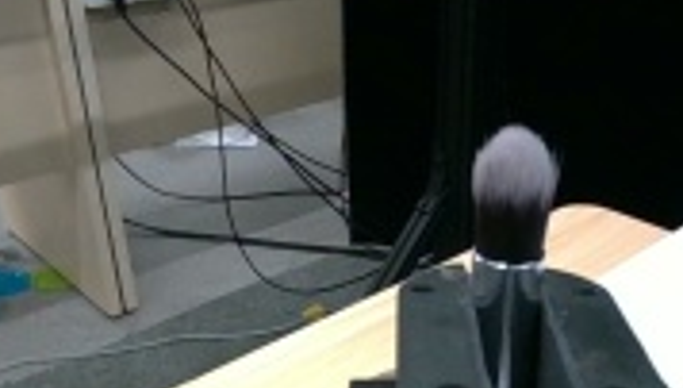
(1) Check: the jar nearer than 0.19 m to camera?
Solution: jar not found
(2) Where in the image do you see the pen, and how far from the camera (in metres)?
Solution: can't see any pen
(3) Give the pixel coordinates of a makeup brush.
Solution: column 512, row 194
